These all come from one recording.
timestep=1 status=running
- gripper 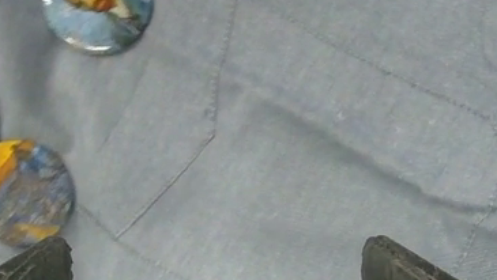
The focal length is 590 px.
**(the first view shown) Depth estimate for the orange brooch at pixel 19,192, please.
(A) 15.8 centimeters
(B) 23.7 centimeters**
(B)

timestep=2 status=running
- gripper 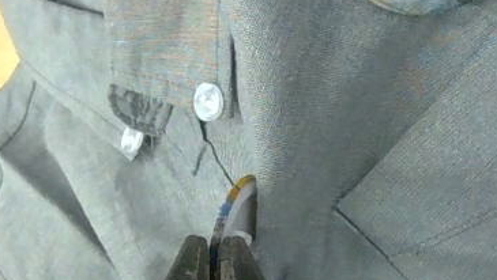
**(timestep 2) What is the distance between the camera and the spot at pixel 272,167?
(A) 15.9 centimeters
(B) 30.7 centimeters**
(A)

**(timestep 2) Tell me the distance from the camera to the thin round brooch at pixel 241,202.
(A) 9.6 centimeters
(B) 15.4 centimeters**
(B)

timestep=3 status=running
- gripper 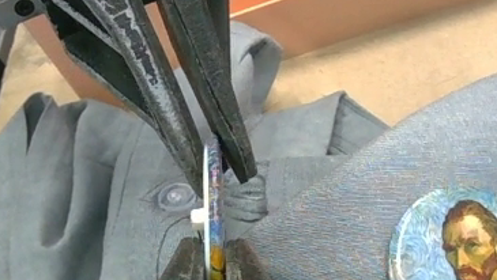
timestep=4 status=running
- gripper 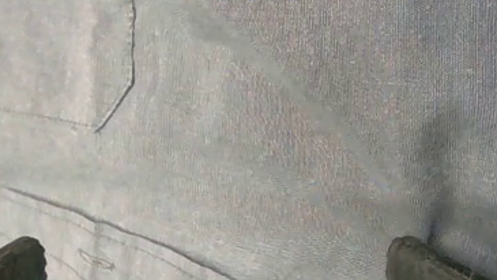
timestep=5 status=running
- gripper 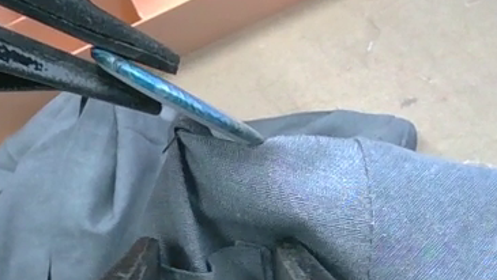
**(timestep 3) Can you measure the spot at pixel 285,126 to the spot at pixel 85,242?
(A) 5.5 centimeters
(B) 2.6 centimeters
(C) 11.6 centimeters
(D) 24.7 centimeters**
(C)

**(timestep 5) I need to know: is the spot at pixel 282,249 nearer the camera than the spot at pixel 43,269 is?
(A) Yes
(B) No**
(A)

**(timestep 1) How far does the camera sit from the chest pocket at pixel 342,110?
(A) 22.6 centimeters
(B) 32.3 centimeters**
(A)

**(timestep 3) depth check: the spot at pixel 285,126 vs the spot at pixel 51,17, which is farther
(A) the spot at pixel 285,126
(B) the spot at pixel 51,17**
(A)

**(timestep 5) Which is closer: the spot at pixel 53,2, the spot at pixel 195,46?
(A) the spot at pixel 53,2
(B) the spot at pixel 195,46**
(A)

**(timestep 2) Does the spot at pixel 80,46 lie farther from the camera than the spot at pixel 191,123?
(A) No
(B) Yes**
(B)

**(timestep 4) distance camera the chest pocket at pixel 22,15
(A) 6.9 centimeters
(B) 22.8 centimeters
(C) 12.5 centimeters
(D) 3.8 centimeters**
(B)

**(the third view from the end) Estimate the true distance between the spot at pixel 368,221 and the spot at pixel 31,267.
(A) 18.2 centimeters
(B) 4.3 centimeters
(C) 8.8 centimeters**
(A)

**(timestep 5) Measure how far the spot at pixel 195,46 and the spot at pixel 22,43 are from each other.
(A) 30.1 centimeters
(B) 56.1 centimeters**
(A)

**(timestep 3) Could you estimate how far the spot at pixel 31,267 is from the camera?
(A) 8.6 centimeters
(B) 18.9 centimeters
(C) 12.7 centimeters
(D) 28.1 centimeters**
(D)

